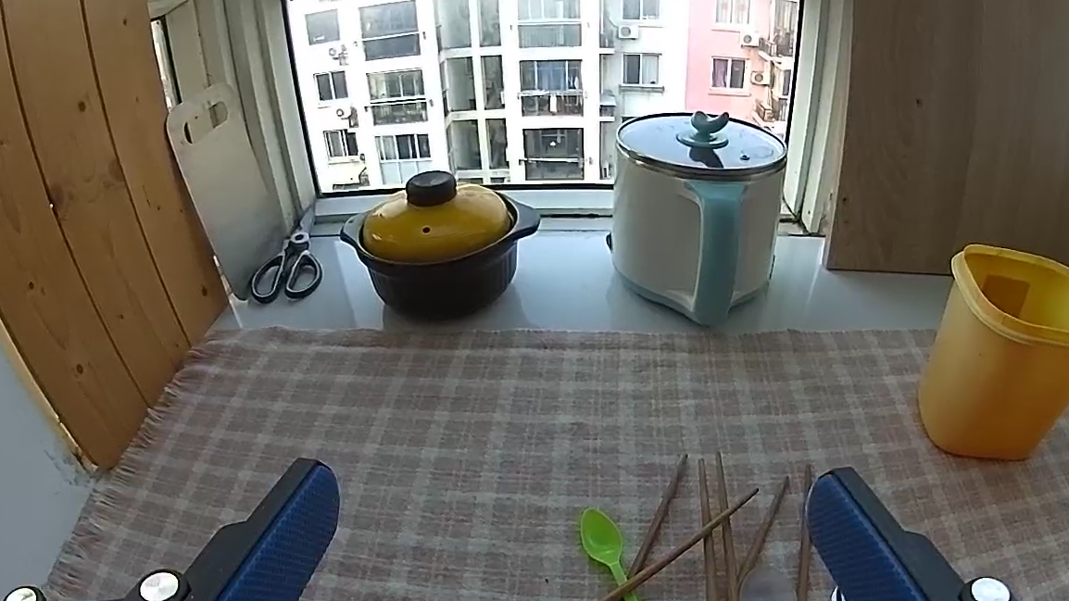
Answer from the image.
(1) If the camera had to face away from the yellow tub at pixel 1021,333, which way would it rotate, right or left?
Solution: left
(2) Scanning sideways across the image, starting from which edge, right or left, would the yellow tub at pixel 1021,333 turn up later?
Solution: left
